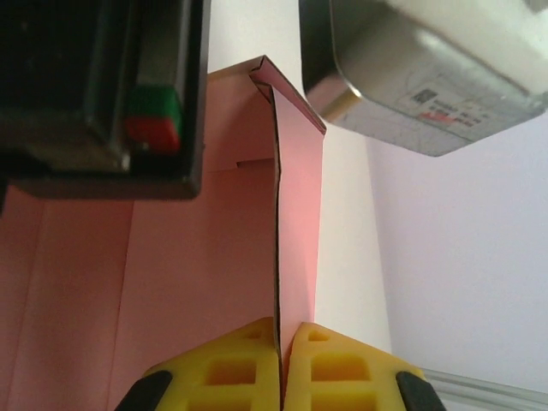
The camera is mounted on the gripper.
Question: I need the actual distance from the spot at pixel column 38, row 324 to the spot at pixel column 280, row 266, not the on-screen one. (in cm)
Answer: 11.4 cm

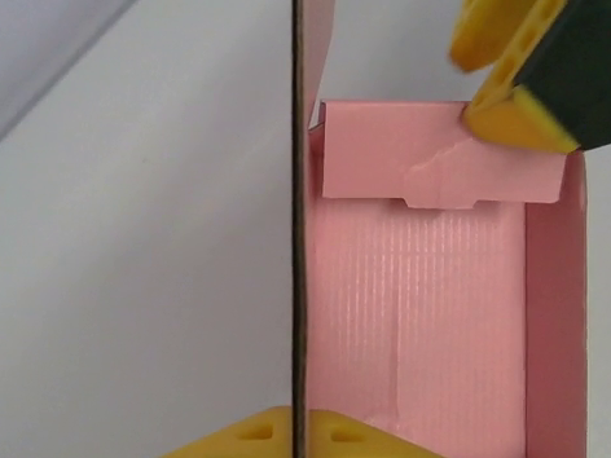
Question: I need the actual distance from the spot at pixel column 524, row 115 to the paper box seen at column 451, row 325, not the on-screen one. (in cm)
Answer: 9.8 cm

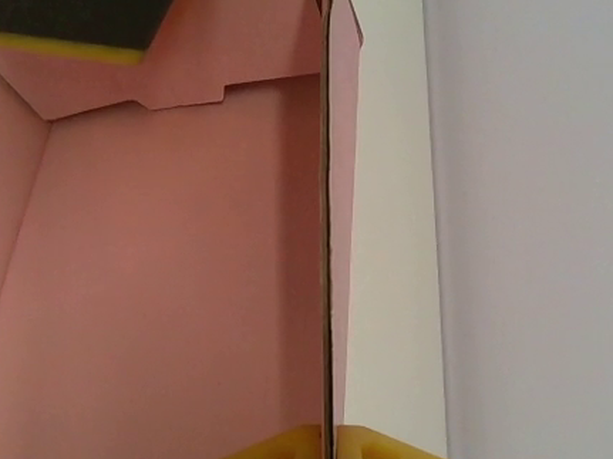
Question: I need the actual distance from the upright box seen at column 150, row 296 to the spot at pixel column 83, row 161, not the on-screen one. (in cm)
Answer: 6.0 cm

